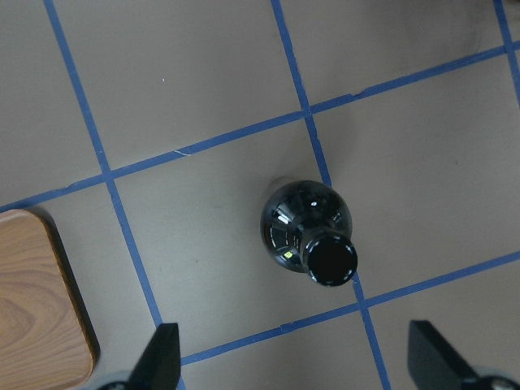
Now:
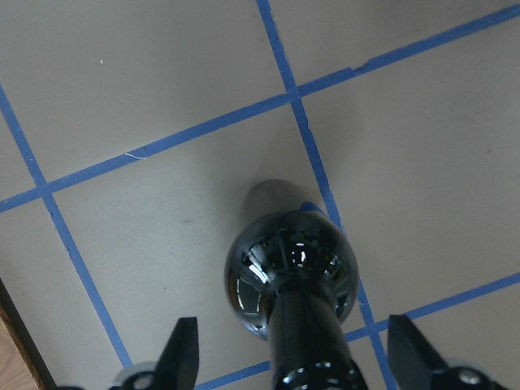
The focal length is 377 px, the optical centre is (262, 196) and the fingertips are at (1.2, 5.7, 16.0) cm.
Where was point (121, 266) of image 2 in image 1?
[162, 241]
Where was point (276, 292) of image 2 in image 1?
[298, 227]
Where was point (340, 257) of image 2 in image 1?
[341, 214]
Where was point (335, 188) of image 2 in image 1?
[336, 187]
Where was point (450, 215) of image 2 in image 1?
[426, 213]
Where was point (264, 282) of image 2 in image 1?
[287, 223]
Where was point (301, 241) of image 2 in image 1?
[314, 200]
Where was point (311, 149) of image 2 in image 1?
[319, 155]
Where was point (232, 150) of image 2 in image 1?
[257, 152]
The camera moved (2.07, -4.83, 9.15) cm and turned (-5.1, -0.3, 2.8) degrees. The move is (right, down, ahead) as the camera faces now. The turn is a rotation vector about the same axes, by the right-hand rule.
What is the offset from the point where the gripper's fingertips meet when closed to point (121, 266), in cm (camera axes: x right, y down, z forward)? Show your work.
In image 1: (162, 241)
Lens distortion: small
With the camera's turn undone = (162, 241) rotated by (5.1, 0.3, -2.8) degrees = (166, 212)
Parallax in y = 212 - 266 = -54 px
Pixels from centre = 212 - 196 = 16 px
Depth = (focal length · move down - pixels from centre · move ahead) / parallax = (377 · (-4.83) - 16 · 9.15) / (-54) = (-1820.91 - 146.4) / (-54) = -1967.31 / (-54) = 36.4 cm
Right of the camera = (x - centre x) · depth / focal length = (121 - 262) · 36.4 / 377 = -13.6 cm
Down from the camera = (y - centre y) · depth / focal length = (266 - 196) · 36.4 / 377 = 6.8 cm
Offset = (right, down, depth) - fingertips = (-13.6, 6.8, 36.4) - (1.2, 5.7, 16.0) = (-14.8, 1.1, 20.4) cm
Between the fingers? no
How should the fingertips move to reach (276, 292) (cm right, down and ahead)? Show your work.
In image 1: (298, 227)
Lens distortion: small
With the camera's turn undone = (298, 227) rotated by (5.1, 0.3, -2.8) degrees = (301, 192)
Parallax in y = 192 - 292 = -100 px
Pixels from centre = 192 - 196 = -4 px
Depth = (focal length · move down - pixels from centre · move ahead) / parallax = (377 · (-4.83) - (-4) · 9.15) / (-100) = (-1820.91 - (-36.6)) / (-100) = -1784.31 / (-100) = 17.8 cm
Right of the camera = (x - centre x) · depth / focal length = (276 - 262) · 17.8 / 377 = 0.7 cm
Down from the camera = (y - centre y) · depth / focal length = (292 - 196) · 17.8 / 377 = 4.5 cm
Offset = (right, down, depth) - fingertips = (0.7, 4.5, 17.8) - (1.2, 5.7, 16.0) = (-0.5, -1.2, 1.8) cm
Between the fingers? no
